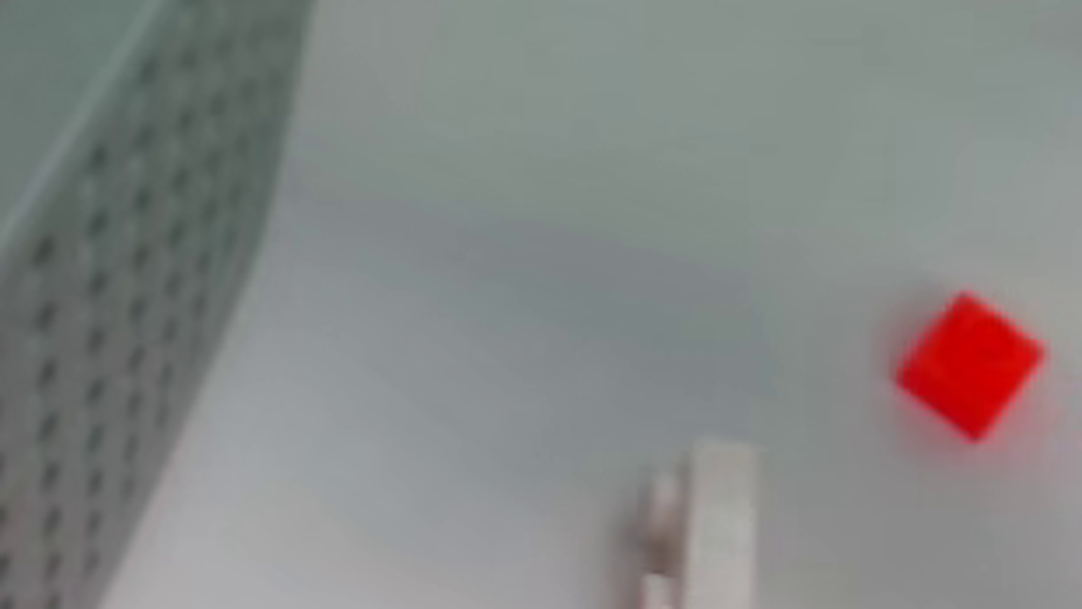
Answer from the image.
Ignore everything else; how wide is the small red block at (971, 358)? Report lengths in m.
Close to 0.015 m.
